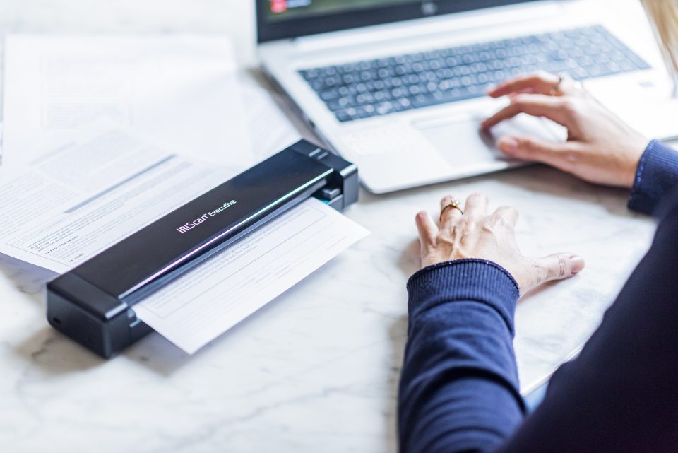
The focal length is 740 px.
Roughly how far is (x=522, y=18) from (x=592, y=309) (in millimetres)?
611

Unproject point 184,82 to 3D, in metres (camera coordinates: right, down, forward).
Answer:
(-0.22, -0.20, 1.04)

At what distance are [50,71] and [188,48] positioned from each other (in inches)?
8.1

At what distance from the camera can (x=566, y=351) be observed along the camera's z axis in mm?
692

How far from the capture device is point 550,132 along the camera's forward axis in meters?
0.98

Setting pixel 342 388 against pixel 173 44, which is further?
pixel 173 44

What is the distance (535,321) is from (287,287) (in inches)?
9.6

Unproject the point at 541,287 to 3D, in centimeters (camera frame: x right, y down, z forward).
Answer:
(21, 6, 76)

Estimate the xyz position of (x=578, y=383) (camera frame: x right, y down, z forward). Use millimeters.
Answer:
(153, 100, 474)

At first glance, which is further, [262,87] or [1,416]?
[262,87]

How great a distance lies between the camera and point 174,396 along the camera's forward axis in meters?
0.62

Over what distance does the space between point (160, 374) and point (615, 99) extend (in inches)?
29.2

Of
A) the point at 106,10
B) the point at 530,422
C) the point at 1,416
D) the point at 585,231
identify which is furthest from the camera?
the point at 106,10

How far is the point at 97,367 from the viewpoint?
0.64m

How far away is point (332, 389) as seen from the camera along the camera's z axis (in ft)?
2.10

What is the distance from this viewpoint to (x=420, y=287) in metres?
0.70

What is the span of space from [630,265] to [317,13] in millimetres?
561

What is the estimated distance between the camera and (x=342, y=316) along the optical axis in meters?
0.71

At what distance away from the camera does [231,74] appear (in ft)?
3.52

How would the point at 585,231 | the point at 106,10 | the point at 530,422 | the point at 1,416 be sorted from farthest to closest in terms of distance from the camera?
the point at 106,10 → the point at 585,231 → the point at 1,416 → the point at 530,422

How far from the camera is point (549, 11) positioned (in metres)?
1.21

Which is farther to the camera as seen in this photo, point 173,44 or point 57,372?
point 173,44

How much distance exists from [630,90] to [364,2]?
0.41 meters
